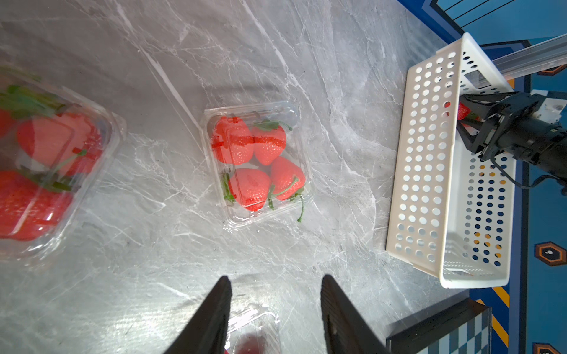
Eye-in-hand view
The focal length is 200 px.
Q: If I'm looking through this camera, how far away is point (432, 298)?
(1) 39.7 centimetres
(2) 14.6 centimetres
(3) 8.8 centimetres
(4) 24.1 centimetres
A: 1
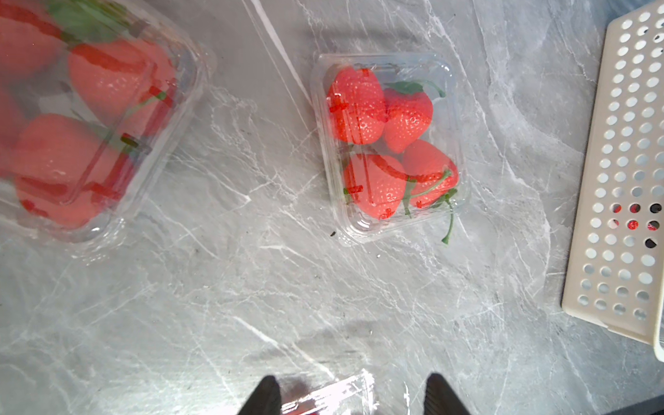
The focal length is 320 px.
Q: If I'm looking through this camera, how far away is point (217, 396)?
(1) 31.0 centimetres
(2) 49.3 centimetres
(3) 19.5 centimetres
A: 3
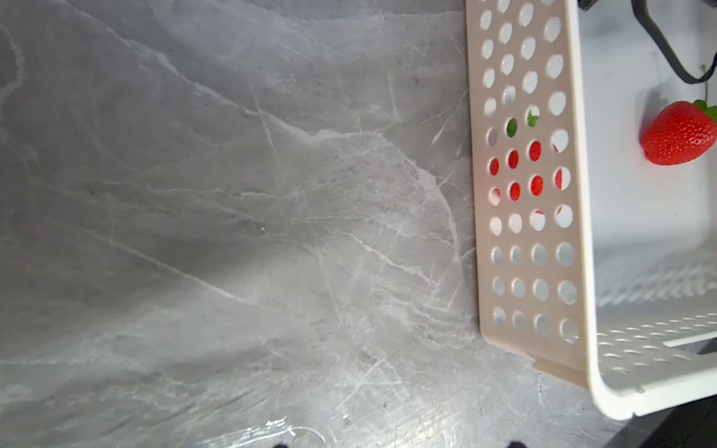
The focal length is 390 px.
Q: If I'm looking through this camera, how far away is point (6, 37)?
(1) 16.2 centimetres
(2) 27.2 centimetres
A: 1
